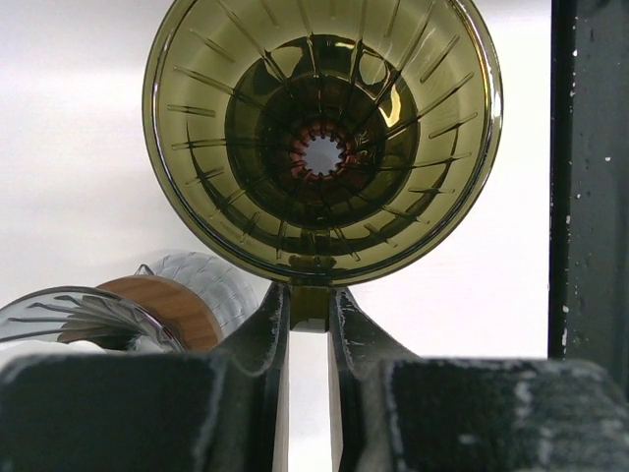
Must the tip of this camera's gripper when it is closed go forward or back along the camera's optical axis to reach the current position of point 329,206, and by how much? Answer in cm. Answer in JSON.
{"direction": "forward", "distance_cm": 3.1}

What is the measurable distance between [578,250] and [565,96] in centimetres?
13.0

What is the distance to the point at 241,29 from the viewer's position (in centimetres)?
14.2

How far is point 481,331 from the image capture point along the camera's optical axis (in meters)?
0.331

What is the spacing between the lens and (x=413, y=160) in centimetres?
16.2

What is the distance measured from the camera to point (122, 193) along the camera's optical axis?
0.322 meters

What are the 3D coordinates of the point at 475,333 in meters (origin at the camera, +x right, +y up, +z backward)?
(0.136, -0.082, -0.332)

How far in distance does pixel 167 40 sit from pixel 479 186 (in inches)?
4.39

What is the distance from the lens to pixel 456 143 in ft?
0.460

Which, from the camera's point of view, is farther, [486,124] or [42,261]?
[42,261]

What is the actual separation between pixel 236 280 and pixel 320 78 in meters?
0.183

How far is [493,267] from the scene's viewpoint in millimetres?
327

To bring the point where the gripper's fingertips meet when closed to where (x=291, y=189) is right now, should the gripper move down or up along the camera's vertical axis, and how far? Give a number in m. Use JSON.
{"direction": "up", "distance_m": 0.042}

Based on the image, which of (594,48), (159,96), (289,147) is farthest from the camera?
(594,48)

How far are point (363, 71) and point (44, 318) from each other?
0.178m

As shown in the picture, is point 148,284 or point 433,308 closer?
point 148,284

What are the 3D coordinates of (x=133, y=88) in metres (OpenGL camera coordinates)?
(-0.153, 0.125, -0.315)

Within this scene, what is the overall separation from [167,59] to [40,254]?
28.4cm

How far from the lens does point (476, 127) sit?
0.131 m

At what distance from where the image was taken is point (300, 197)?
0.185 m

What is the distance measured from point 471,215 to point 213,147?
24.2 centimetres

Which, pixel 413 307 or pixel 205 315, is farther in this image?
pixel 413 307

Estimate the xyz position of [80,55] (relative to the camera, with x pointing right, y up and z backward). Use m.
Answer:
(-0.196, 0.151, -0.313)

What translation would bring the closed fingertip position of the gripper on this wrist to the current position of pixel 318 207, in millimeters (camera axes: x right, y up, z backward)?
(2, 32, -32)

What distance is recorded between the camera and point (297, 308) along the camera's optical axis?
11.2cm

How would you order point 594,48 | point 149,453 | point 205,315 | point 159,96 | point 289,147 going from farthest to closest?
point 594,48 > point 205,315 > point 289,147 > point 159,96 > point 149,453

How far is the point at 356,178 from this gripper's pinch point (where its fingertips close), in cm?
6.2
